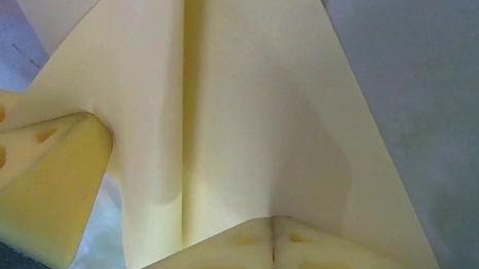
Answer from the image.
Give me the depth of the sheet near (x=244, y=91). (in cm) Return JSON. Answer: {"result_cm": 8.2}
Shift needed to aim at the sheet near (x=244, y=91), excluding any forward motion? (in cm) Return JSON. Positive means right and up. Answer: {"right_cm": -0.6, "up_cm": 3.5}
